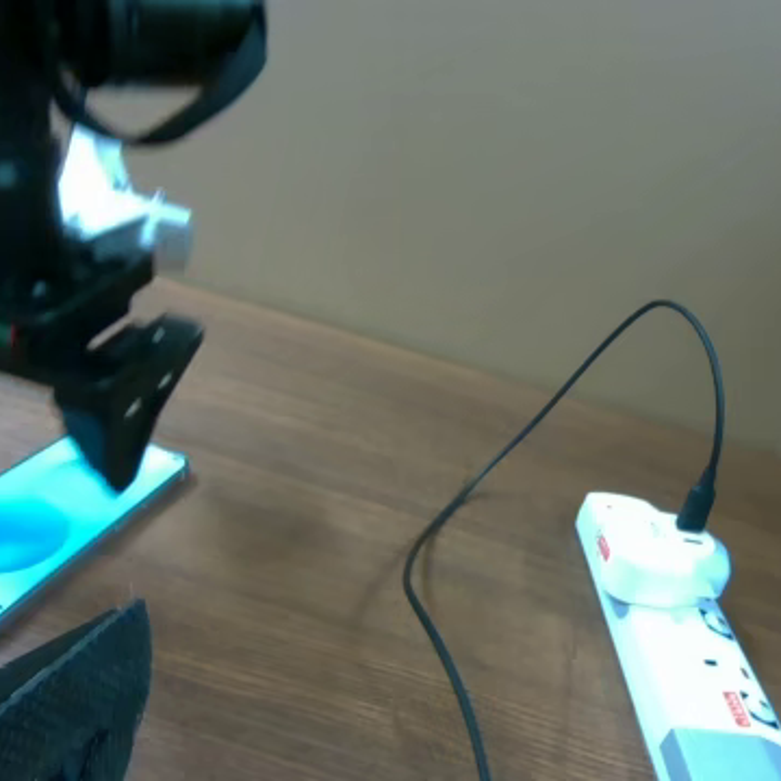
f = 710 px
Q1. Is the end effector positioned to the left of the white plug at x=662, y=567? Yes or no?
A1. yes

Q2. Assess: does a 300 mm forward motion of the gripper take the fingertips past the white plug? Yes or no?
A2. yes

